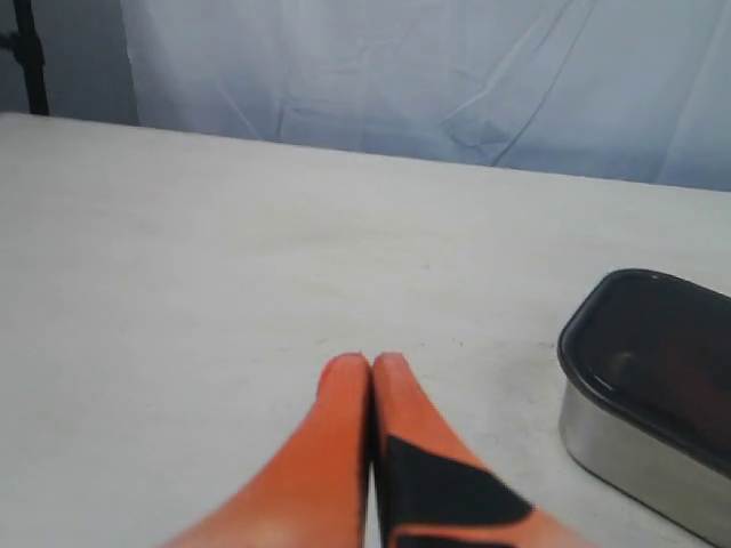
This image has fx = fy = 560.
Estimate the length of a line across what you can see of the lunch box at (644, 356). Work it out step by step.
Real span ≈ 15.1 cm
Opposite edges: (644, 270), (644, 504)
Apparent span = 504 - 270 = 234 px
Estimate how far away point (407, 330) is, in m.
0.42
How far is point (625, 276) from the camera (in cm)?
38.1
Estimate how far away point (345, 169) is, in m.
0.65
